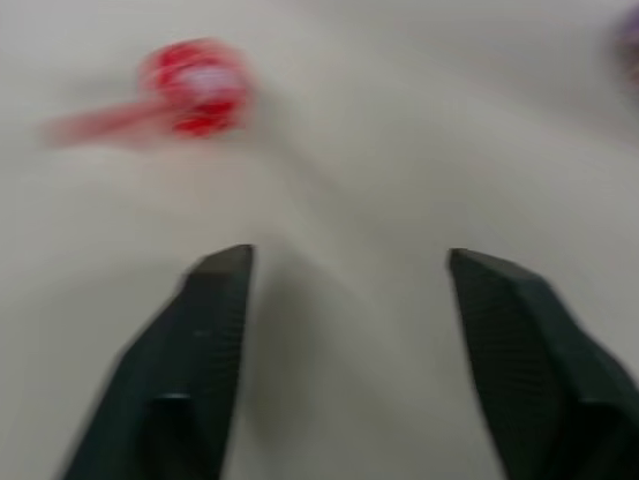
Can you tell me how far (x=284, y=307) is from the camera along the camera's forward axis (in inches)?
4.07

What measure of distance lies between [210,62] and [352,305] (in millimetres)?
72

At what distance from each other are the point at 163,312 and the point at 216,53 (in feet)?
0.26

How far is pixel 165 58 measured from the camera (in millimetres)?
115

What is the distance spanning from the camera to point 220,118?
0.395ft

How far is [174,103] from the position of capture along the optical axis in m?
0.12

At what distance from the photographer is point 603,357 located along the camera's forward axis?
2.56 inches

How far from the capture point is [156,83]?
11.4 cm

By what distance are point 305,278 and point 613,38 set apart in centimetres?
20.3

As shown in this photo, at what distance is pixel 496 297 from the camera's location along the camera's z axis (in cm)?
7.5

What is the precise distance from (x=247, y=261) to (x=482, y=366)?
46 mm

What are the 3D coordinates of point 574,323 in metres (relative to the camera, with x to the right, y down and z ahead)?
(0.040, 0.013, 0.070)

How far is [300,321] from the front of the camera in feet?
0.34

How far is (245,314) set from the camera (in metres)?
0.08

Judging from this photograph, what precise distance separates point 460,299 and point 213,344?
0.166 ft

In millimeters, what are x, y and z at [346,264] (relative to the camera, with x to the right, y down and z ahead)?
(7, 6, 113)

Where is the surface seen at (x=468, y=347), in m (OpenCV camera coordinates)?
(0.028, 0.021, 0.087)
